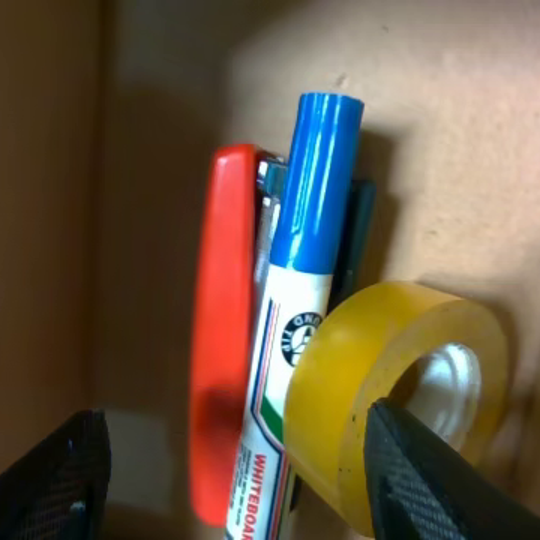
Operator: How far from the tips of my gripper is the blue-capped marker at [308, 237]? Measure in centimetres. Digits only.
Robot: 4.7
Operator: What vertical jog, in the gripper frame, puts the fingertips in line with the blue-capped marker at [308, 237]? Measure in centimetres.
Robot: up: 3.3
